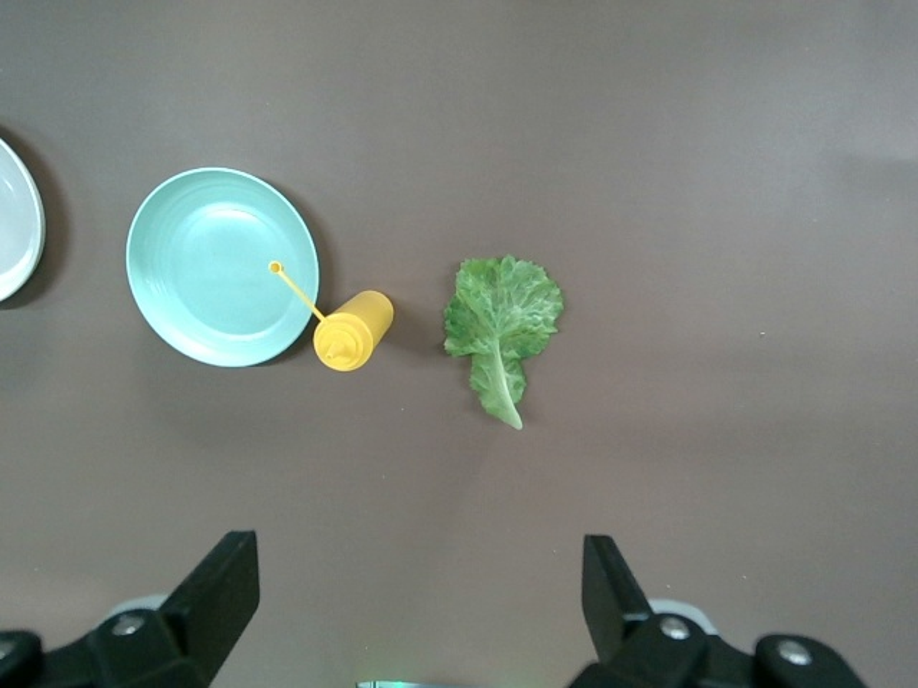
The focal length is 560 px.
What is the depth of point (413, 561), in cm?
64.1
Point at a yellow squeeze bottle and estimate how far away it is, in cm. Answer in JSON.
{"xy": [352, 330], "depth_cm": 43.0}
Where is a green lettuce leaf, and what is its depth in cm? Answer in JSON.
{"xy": [499, 321], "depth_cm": 55.2}
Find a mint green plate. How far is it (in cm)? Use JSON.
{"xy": [224, 268], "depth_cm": 57.1}
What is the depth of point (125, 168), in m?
0.560
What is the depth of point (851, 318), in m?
0.550
